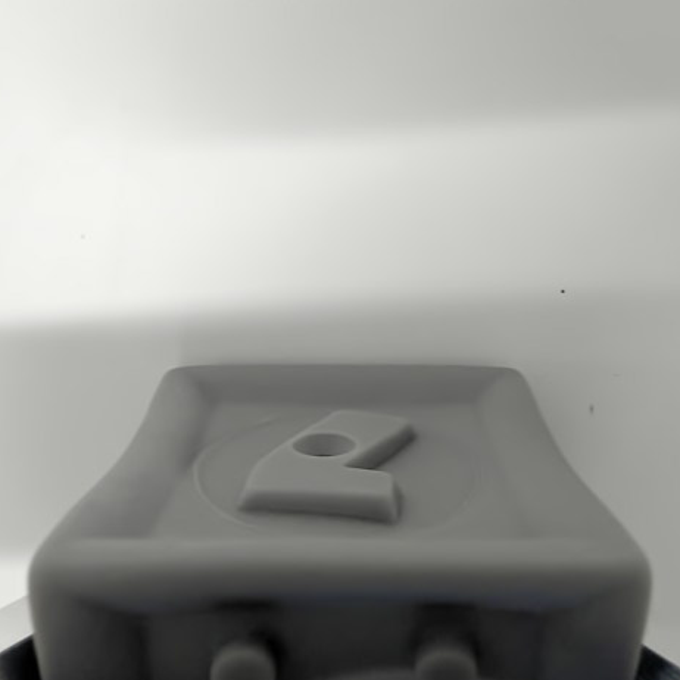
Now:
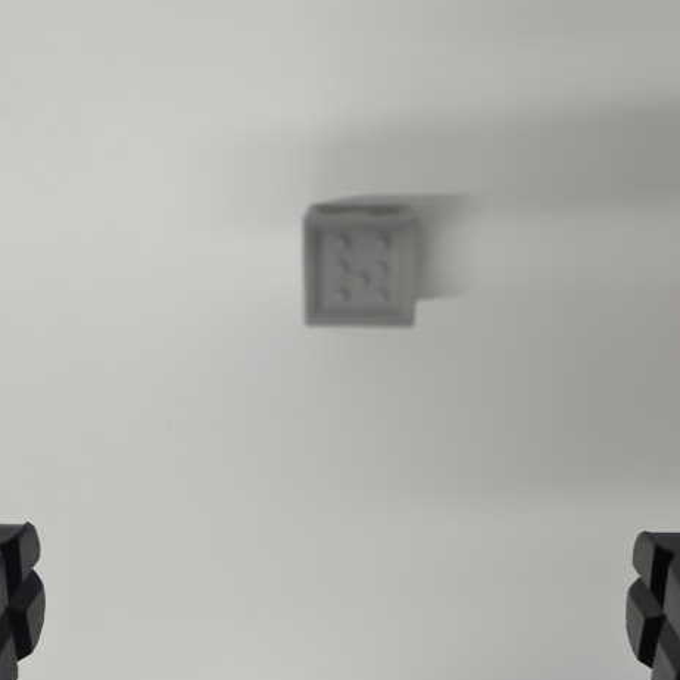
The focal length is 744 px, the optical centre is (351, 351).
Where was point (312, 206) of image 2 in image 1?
[181, 371]
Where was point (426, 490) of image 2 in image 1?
out of view
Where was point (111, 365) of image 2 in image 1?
out of view
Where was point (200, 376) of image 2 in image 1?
out of view
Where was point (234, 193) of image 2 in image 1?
out of view
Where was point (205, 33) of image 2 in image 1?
out of view
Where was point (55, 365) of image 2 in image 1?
out of view
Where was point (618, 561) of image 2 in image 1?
out of view
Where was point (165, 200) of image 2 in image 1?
out of view
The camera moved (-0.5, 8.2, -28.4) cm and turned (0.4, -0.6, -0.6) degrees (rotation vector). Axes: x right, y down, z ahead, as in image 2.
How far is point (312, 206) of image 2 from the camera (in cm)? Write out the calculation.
In image 1: (181, 371)
Lens distortion: small
With the camera's turn undone = (181, 371) rotated by (-0.4, 0.6, 0.6) degrees = (189, 374)
Parallax in y = 374 - 206 = 168 px
Pixels from centre = 374 - 351 = 23 px
Depth = (focal length * move down - pixels from centre * move ahead) / parallax = (744 * 8.2 - 23 * (-28.4)) / 168 = (6100.8 - (-653.2)) / 168 = 6754 / 168 = 40.2 cm
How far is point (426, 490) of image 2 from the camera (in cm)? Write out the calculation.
In image 1: out of view, so can't triangulate
Depth by eye: about 45.0 cm
